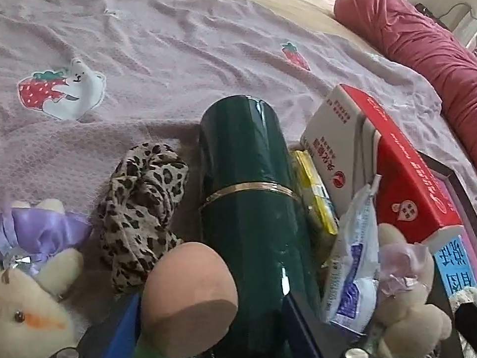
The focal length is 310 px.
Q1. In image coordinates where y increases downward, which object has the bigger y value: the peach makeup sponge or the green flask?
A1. the peach makeup sponge

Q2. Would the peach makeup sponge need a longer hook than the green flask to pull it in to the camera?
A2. no

